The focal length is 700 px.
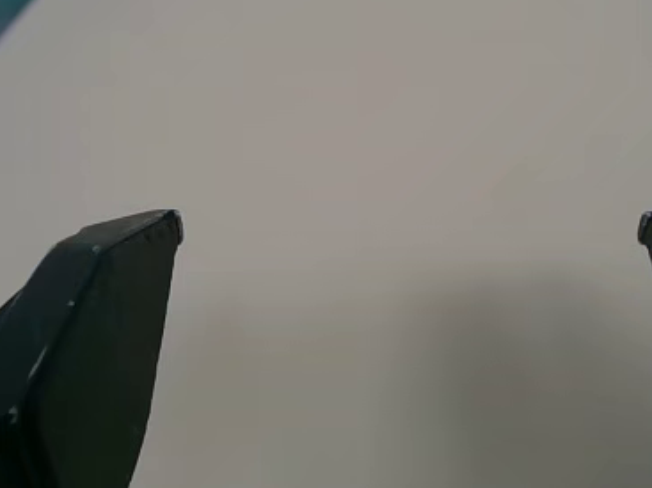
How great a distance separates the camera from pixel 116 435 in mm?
79

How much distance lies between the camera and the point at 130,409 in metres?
0.085

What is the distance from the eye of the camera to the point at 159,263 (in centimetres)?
9.7

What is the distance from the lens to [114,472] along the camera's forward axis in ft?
0.260

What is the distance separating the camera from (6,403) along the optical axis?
61 millimetres

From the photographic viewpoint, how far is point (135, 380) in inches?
3.43

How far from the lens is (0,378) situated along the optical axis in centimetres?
6.3

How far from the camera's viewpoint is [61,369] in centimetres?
6.6

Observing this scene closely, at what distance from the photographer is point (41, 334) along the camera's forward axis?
66 millimetres
